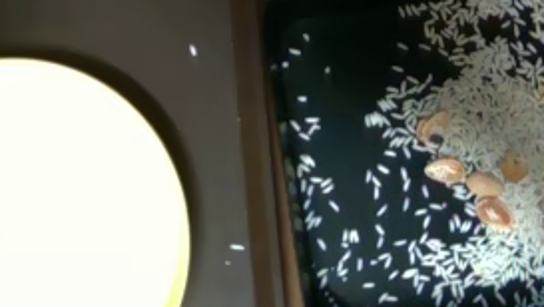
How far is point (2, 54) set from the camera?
1.125 ft

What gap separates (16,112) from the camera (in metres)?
0.337

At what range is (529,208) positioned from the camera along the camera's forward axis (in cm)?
33.6

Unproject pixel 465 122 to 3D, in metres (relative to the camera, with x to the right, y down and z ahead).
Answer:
(0.101, -0.016, 0.341)

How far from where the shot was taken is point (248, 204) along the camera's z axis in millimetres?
333

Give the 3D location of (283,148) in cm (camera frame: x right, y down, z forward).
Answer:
(0.6, -0.3, 33.1)

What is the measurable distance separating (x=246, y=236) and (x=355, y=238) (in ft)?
0.182

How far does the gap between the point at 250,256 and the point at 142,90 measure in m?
0.103

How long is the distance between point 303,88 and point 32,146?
0.477 feet

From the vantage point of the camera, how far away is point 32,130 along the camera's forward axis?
0.336 m

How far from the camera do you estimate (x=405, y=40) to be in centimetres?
34.6

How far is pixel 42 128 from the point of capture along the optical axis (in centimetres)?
33.6

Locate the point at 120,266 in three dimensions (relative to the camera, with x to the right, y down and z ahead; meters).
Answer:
(-0.077, 0.057, 0.328)

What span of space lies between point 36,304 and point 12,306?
0.012 metres

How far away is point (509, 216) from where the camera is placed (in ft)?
1.098

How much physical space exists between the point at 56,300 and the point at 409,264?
0.178 metres

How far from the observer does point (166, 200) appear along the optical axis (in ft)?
1.089
